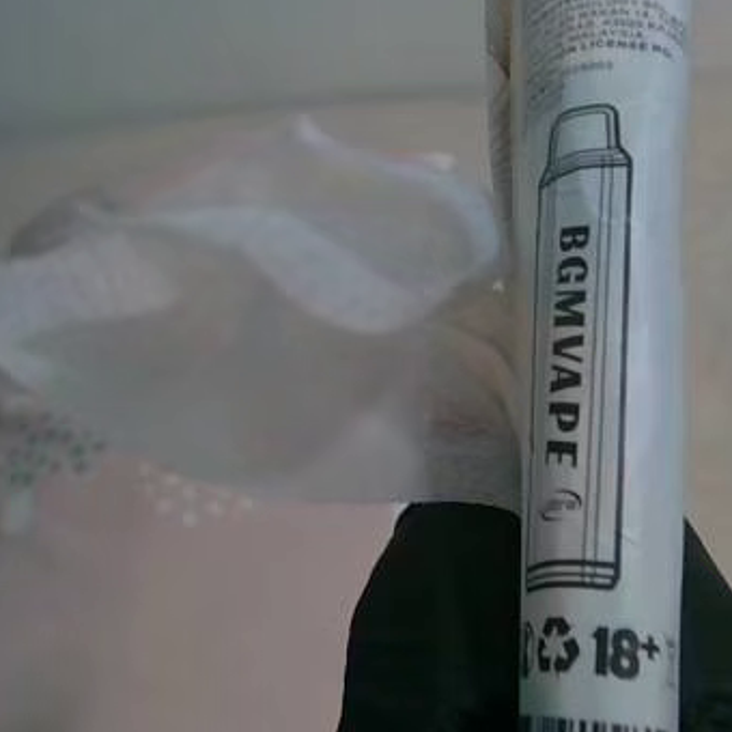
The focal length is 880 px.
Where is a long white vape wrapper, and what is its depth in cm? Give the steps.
Location: (597, 235)
Opposite edges: (526, 319), (679, 322)
Apparent size = √((679 − 526)² + (322 − 319)²) = 153 px
Physical size ≈ 1.2 cm
Depth = focal length × physical size / apparent size = 880 × 1.2 / 153 = 6.9 cm
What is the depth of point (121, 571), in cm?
36.9
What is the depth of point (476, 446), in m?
0.08
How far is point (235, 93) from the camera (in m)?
0.96
